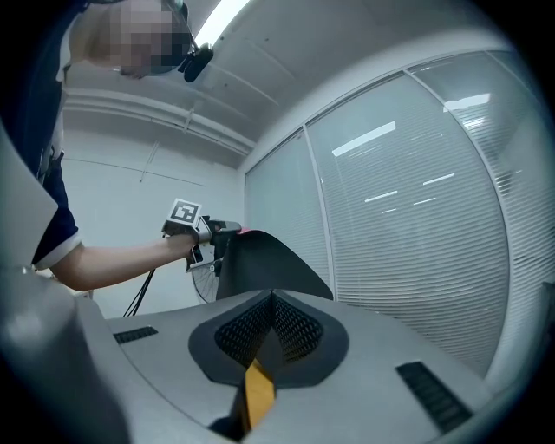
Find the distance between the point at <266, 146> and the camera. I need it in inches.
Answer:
58.4 in
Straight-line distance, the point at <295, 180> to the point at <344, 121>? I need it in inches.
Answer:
24.9 in
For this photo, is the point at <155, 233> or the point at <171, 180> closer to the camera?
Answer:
the point at <155, 233>
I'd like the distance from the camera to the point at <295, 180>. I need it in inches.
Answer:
43.4 in
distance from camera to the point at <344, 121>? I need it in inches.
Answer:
31.2 in
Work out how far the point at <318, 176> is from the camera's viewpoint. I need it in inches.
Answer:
36.7 in
